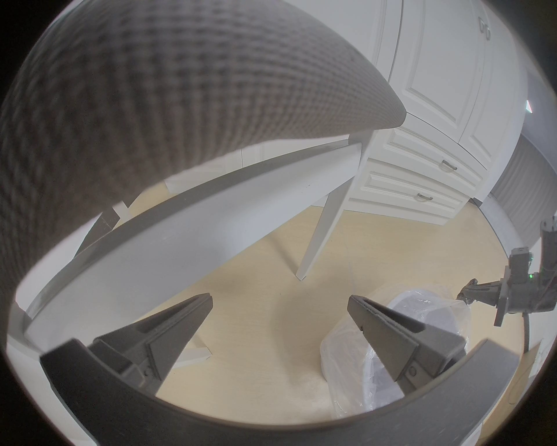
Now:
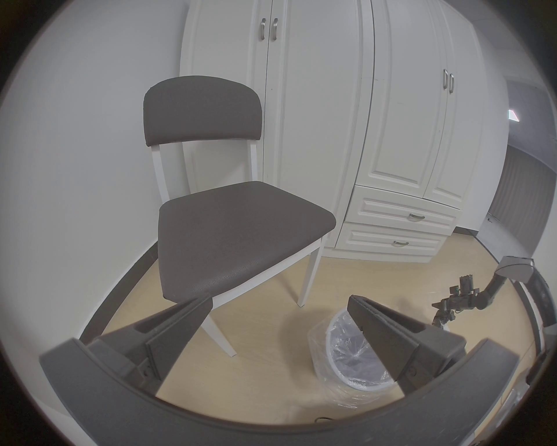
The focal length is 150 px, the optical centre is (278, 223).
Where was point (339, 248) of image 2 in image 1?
[352, 197]
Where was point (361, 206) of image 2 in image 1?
[388, 136]
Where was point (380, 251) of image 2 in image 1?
[399, 205]
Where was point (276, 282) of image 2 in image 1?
[267, 244]
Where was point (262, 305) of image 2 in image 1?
[244, 279]
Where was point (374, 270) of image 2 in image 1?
[390, 228]
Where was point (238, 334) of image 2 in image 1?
[212, 326]
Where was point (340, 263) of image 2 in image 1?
[350, 217]
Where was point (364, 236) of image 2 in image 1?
[385, 182]
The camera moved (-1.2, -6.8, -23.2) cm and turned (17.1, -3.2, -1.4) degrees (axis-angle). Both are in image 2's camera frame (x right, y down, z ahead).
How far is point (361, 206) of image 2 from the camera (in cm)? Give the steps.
Same point in image 1: (388, 136)
Lens distortion: too large to triangulate
Depth ≈ 64.0 cm
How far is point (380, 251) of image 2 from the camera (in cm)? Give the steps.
Same point in image 1: (399, 205)
Lens distortion: too large to triangulate
Depth ≈ 77.1 cm
